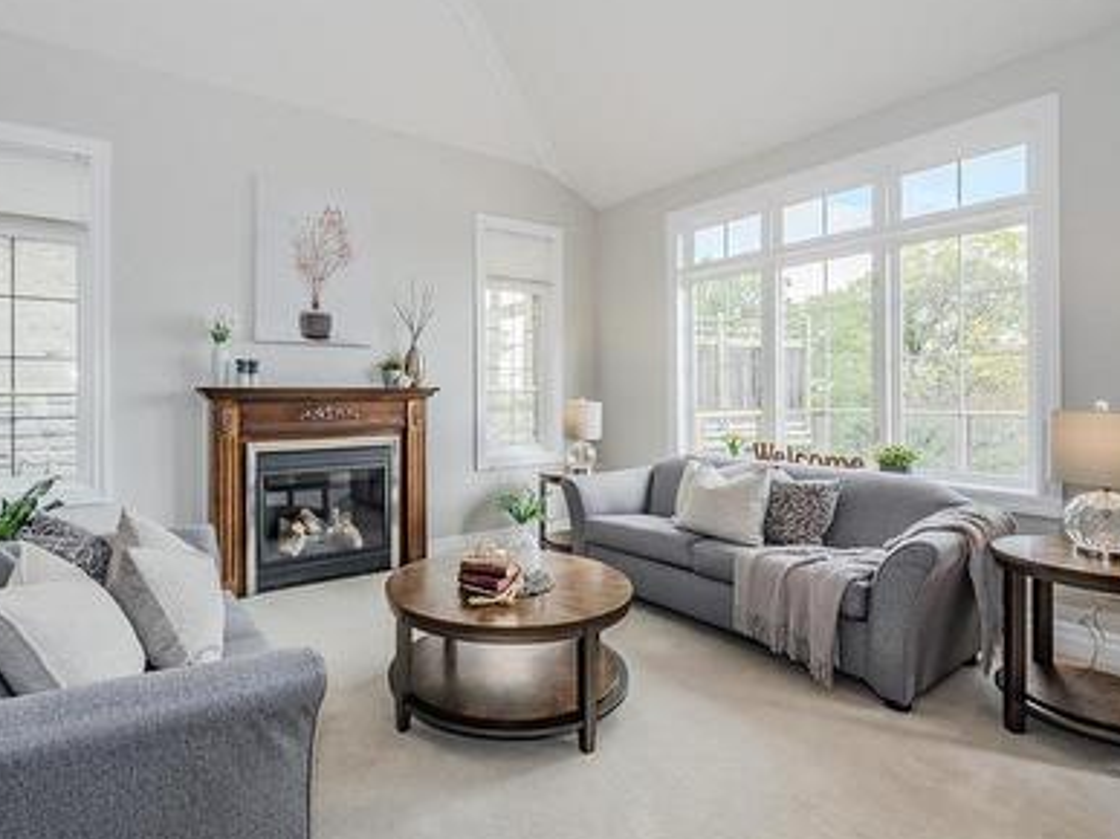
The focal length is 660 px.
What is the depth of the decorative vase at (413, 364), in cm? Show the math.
Opposite edges: (413, 346), (414, 388)
True span ≈ 29.9 cm
Span in the image = √((414 - 413)² + (388 - 346)²) = 42 px
Distance from the camera = focal length × true span / span in the image = 660 × 29.9 / 42 = 469.9 cm
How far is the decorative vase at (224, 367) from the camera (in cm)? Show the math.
Opposite edges: (223, 342), (223, 387)
True span ≈ 27.0 cm
Span in the image = 387 - 342 = 45 px
Distance from the camera = focal length × true span / span in the image = 660 × 27.0 / 45 = 396.0 cm
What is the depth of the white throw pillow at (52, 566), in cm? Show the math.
Opposite edges: (6, 583), (89, 575)
True span ≈ 20.4 cm
Span in the image = √((89 - 6)² + (583 - 575)²) = 83 px
Distance from the camera = focal length × true span / span in the image = 660 × 20.4 / 83 = 162.2 cm
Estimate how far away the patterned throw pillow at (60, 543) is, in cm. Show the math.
Opposite edges: (31, 520), (109, 562)
True span ≈ 25.9 cm
Span in the image = √((109 - 31)² + (562 - 520)²) = 89 px
Distance from the camera = focal length × true span / span in the image = 660 × 25.9 / 89 = 192.1 cm
